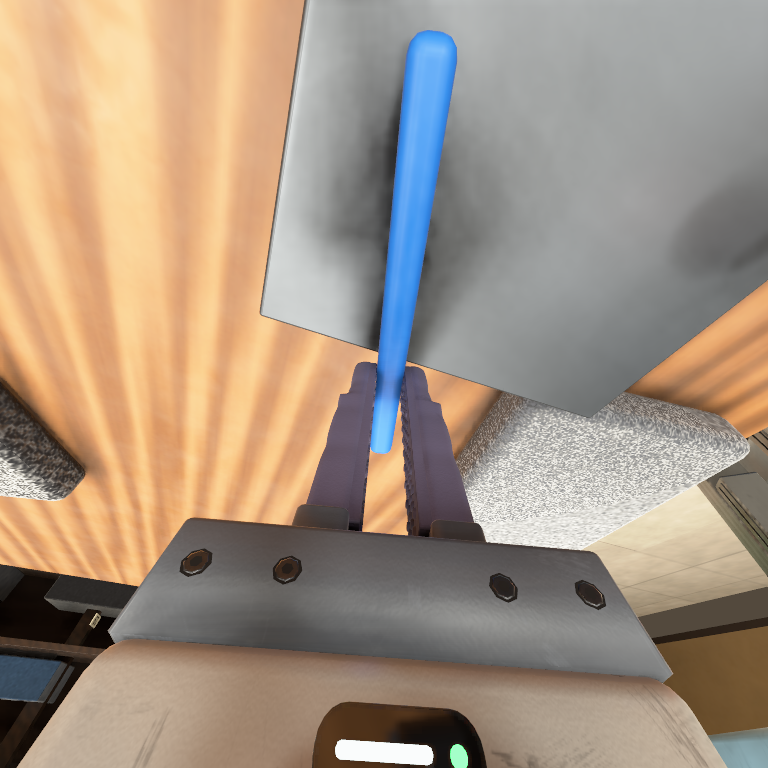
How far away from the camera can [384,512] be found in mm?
480

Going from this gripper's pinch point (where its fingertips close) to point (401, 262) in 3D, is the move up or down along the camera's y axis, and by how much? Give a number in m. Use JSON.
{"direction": "up", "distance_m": 0.042}

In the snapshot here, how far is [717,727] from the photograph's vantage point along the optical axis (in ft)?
10.89

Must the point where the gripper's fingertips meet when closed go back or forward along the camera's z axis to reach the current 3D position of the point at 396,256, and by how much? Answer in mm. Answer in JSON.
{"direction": "back", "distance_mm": 54}

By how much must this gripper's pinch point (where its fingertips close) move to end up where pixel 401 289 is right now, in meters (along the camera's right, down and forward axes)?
(0.004, -0.034, -0.046)

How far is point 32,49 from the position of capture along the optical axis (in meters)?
0.16

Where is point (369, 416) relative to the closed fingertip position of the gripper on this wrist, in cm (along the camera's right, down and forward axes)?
(-0.8, 1.5, -5.2)

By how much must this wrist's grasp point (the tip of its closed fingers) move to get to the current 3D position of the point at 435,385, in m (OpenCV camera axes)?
(0.047, 0.005, 0.134)

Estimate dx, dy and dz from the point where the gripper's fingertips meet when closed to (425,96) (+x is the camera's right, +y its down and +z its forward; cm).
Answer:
(0.9, -7.6, -8.3)

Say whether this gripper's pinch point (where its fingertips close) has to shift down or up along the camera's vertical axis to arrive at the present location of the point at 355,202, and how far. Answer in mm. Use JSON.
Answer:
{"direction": "up", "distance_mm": 68}

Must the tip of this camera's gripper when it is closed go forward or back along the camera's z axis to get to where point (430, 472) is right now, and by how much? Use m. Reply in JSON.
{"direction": "back", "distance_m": 0.077}

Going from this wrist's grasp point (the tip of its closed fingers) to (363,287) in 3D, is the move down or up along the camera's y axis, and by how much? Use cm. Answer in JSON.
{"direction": "up", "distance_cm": 4.2}

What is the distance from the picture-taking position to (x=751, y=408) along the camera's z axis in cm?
30.0

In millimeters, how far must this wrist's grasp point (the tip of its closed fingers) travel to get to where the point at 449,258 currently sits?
66

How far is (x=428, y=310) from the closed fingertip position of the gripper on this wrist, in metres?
0.04

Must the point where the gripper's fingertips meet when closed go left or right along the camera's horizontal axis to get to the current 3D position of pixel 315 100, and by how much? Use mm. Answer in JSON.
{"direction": "left", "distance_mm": 25}

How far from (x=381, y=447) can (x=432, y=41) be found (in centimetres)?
16.8

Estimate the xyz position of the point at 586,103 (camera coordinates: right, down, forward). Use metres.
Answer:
(0.067, -0.093, 0.102)
